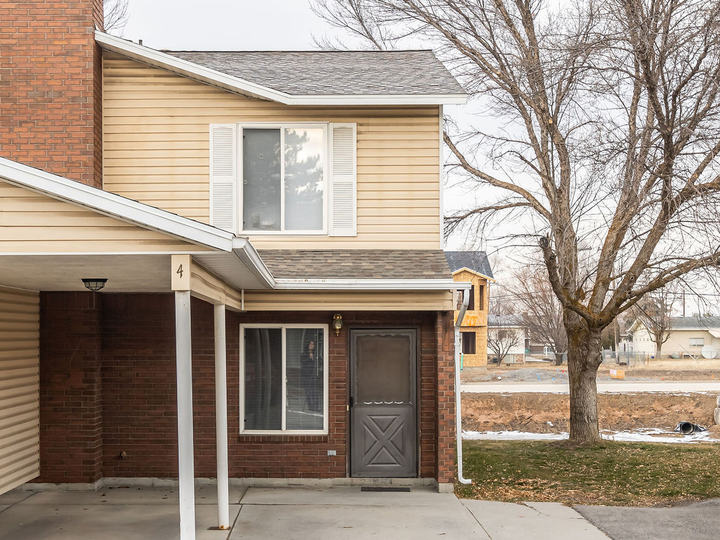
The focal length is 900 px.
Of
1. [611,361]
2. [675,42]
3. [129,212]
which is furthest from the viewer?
[611,361]

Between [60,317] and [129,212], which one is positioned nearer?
[129,212]

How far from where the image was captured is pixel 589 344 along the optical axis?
17.9m

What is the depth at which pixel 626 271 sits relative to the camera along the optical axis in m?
17.2

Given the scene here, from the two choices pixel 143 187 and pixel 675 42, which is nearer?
pixel 143 187

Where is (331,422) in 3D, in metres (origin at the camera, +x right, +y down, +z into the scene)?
(-0.37, 2.07, 12.41)

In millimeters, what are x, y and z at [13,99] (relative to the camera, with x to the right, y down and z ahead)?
(-4350, -2172, 12207)

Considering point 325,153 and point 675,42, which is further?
point 675,42

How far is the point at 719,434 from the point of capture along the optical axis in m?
23.5

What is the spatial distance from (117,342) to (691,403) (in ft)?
70.4

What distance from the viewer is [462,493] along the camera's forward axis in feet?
40.0

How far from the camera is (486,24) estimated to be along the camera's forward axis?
18.9 meters

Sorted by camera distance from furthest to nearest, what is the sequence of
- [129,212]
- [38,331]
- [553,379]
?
[553,379], [38,331], [129,212]

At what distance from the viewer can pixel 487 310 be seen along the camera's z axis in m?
51.1

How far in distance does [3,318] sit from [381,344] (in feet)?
15.2

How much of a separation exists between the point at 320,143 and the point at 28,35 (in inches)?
153

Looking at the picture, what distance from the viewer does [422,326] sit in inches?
488

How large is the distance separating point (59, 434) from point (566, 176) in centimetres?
1068

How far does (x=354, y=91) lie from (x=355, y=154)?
84 cm

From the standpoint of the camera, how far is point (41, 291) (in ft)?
39.5

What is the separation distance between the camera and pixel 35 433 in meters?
11.9

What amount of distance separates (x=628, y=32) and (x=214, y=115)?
762 cm

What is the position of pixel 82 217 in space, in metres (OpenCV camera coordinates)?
(-2.11, -0.40, 7.31)
